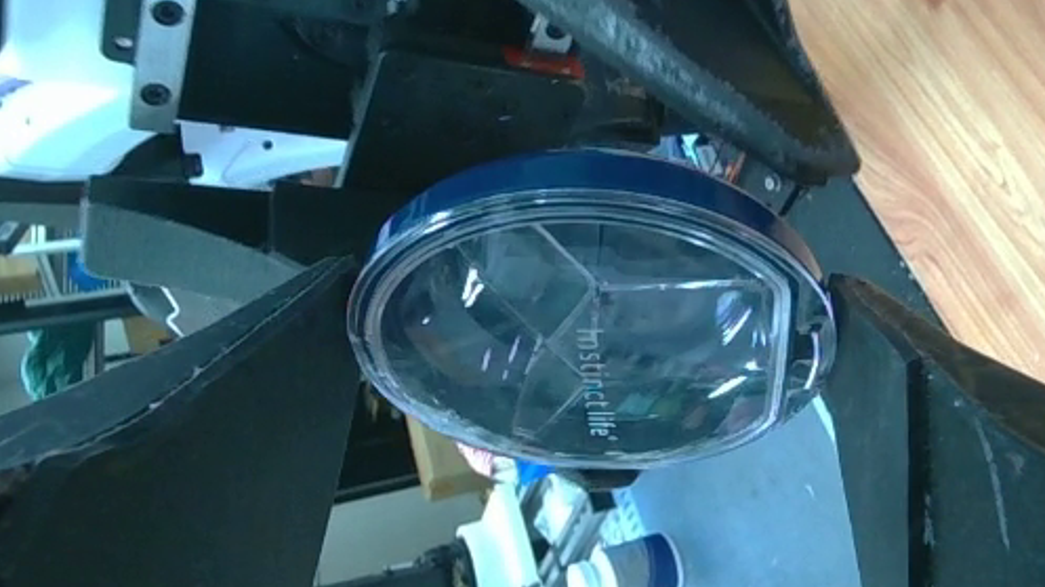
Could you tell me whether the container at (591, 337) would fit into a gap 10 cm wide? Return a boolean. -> True
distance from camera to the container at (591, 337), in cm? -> 13.2
